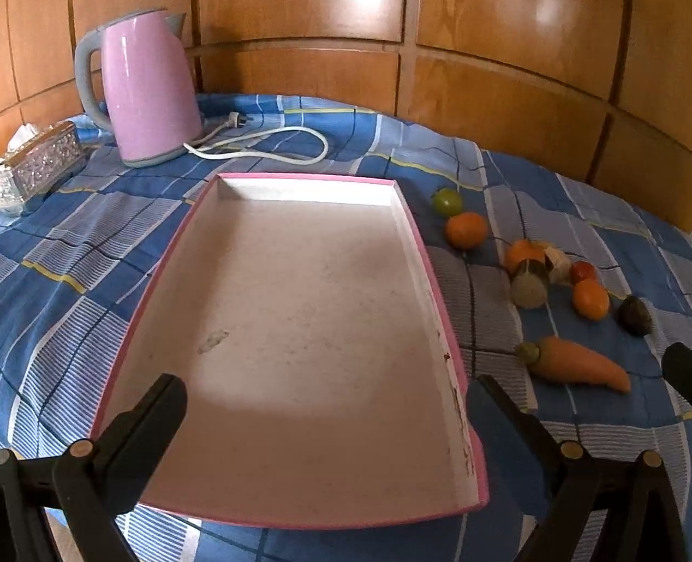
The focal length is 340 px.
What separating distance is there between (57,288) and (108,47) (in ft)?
1.142

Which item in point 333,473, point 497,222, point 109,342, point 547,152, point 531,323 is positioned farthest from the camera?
point 547,152

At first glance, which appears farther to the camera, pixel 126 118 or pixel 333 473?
pixel 126 118

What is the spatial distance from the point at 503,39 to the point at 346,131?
1.031 feet

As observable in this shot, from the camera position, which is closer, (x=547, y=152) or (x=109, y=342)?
(x=109, y=342)

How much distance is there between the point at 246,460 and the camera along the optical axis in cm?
14.8

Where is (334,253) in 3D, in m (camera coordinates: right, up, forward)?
(-0.010, 0.022, 0.278)

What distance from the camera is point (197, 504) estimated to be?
0.413 feet

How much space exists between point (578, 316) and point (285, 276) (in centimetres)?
26.0

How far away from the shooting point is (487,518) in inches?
5.18

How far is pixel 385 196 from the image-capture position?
0.334 meters

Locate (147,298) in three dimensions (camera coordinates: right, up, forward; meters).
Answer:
(-0.124, -0.012, 0.185)

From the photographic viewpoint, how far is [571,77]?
391mm

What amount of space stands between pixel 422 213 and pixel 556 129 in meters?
0.372

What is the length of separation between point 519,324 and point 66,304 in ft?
1.210

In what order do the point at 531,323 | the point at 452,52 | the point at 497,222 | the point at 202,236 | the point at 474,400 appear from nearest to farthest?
the point at 474,400, the point at 531,323, the point at 202,236, the point at 497,222, the point at 452,52

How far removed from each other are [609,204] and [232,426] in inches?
24.76

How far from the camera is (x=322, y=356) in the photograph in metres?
0.203

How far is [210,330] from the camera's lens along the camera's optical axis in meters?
0.208

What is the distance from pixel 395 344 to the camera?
21.4 centimetres

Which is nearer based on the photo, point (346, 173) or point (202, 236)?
point (202, 236)

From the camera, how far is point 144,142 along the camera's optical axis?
0.392 m

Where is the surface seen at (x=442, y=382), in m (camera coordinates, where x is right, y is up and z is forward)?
(0.059, -0.061, 0.190)
